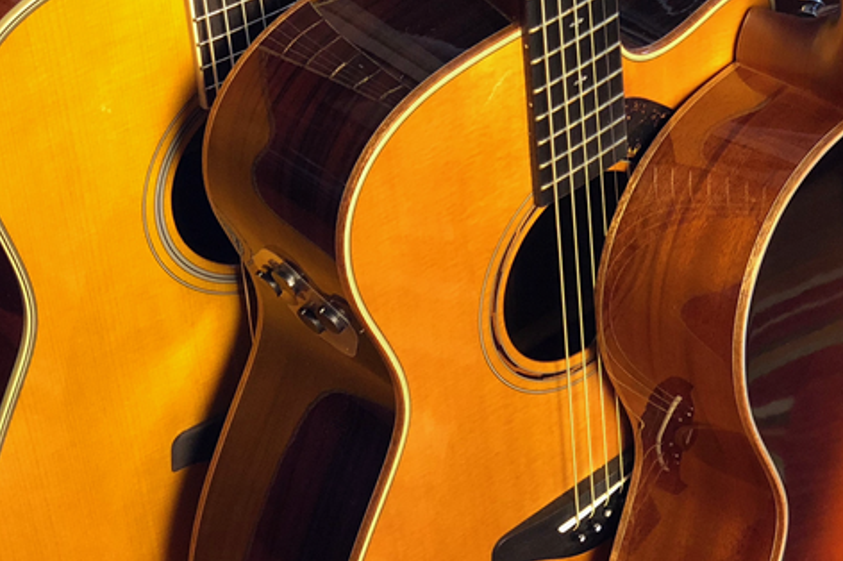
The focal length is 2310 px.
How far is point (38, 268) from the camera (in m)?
1.438
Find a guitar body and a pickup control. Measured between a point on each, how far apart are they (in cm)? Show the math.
Guitar body: at (418, 386), depth ≈ 140.5 cm
Pickup control: at (308, 301), depth ≈ 141.0 cm
Gap in the image plane ≈ 8.6 cm
Depth gap = 141.0 - 140.5 = 0.5 cm
Distance = √(gap in the image plane² + depth gap²) = √(8.6² + 0.5²) = 8.6 cm
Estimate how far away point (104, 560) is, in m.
1.570
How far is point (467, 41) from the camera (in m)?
1.353
